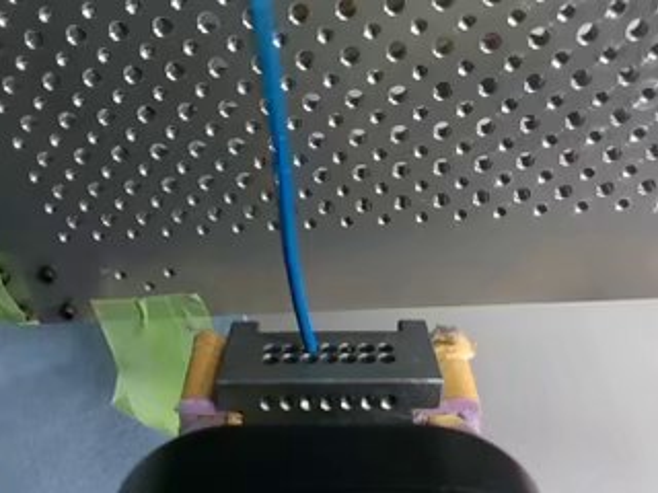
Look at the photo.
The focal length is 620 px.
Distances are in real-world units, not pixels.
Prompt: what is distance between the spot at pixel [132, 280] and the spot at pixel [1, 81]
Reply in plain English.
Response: Close to 5.0 inches.

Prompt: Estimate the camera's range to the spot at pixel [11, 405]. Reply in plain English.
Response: Roughly 17.8 inches from the viewpoint.

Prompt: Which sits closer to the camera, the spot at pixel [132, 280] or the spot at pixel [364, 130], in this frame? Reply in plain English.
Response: The spot at pixel [364, 130], I think.

